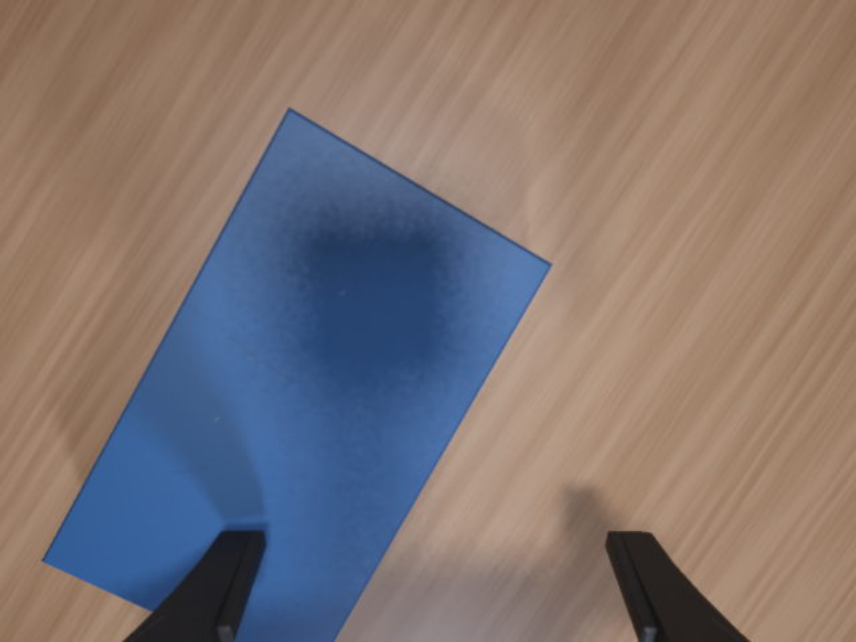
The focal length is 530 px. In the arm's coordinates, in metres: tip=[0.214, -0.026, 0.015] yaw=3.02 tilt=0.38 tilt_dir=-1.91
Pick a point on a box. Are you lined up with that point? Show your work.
Box: at (301, 388)
Spot straight below the gripper: (425, 484)
Error right in the image: about -0.028 m
Error up in the image: about 0.030 m
Image right, in the arm's axes = (cos(yaw), sin(yaw)) = (cos(3.02), sin(3.02)) = (-0.993, 0.121)
Image up, in the arm's axes = (-sin(yaw), cos(yaw)) = (-0.121, -0.993)
Move = error right * image right + error up * image up = -0.028 * (-0.993, 0.121) + 0.030 * (-0.121, -0.993) = (0.024, -0.033) m
Goal = tip + move = (0.214, -0.026) + (0.024, -0.033) = (0.238, -0.059) m
Distance to move = sqrt(0.024^2 + (-0.033)^2) = 0.041 m
Lined up (within 0.02 m)? 0.041 >= 0.02, so no
